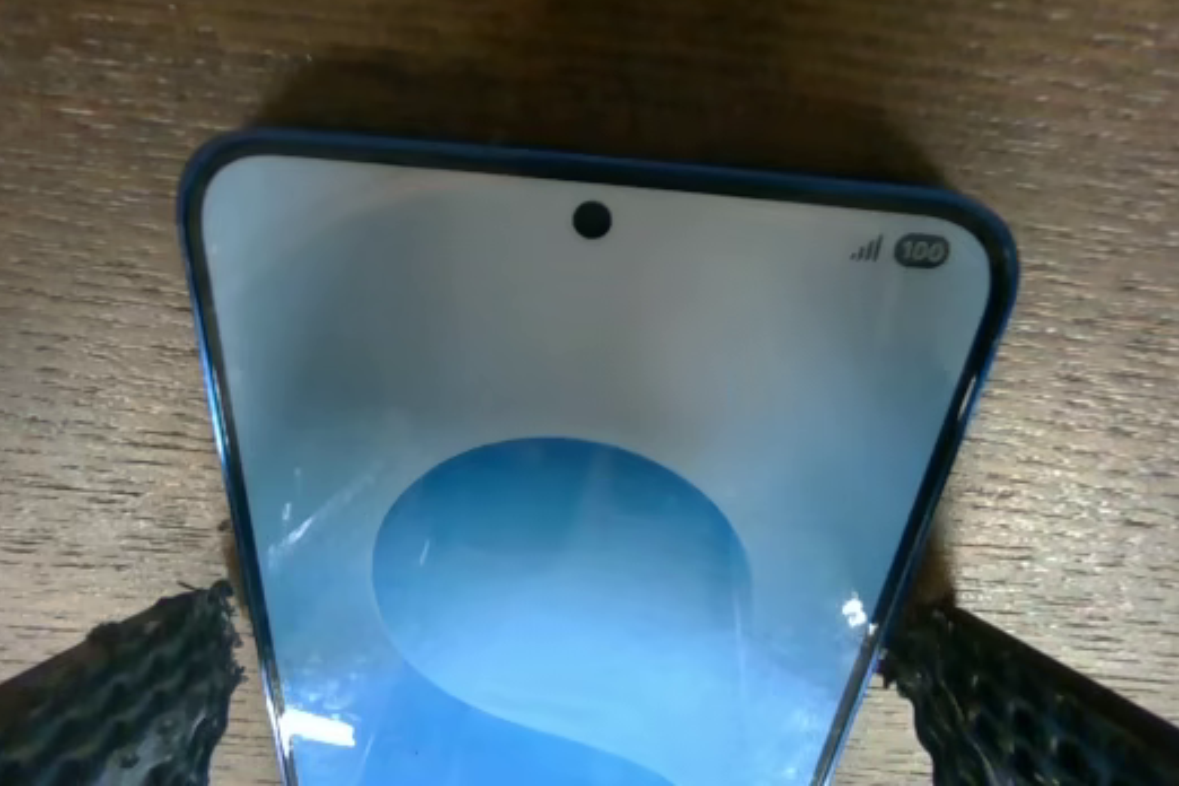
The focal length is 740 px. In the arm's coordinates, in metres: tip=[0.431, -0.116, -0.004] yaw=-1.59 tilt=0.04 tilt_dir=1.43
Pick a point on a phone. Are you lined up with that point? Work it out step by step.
Phone: pixel (595, 376)
Going straight down, the gripper lands at: (576, 640)
Offset right in the picture ≈ 0.002 m
Offset up in the picture ≈ 0.041 m
Picture right, in the arm's axes = (cos(yaw), sin(yaw)) = (cos(-1.59), sin(-1.59)) = (-0.019, -1.000)
Picture up, in the arm's axes = (-sin(yaw), cos(yaw)) = (1.000, -0.019)
Move = offset right × picture right + offset up × picture up = 0.002 × (-0.019, -1.000) + 0.041 × (1.000, -0.019) = (0.041, -0.003) m
New position = tip + move = (0.431, -0.116) + (0.041, -0.003) = (0.472, -0.119) m
Distance to move = √(0.041² + (-0.003)²) = 0.041 m
Lined up (within 0.02 m)? 0.041 ≥ 0.02, so no
